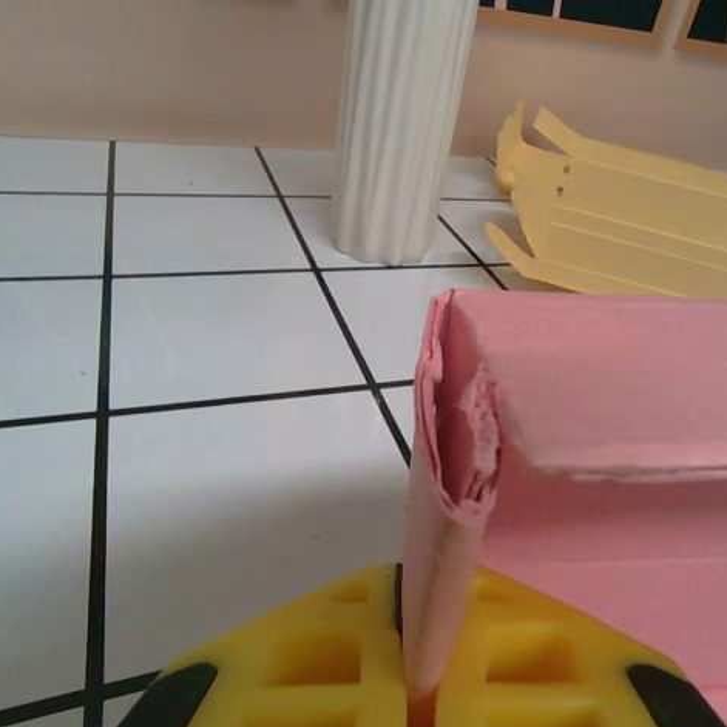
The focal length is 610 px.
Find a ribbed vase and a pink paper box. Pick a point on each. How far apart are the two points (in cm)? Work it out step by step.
Ribbed vase: at (406, 45), depth ~ 27.0 cm
Pink paper box: at (681, 466), depth ~ 5.4 cm
Offset in the image plane ~ 15.6 cm
Depth offset = 27.0 - 5.4 = 21.6 cm
Total distance = sqrt(offset in the image plane**2 + depth offset**2) = sqrt(15.6**2 + 21.6**2) = 26.6 cm
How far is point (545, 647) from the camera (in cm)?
7.0
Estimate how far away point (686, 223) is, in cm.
46.5
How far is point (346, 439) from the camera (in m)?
0.221
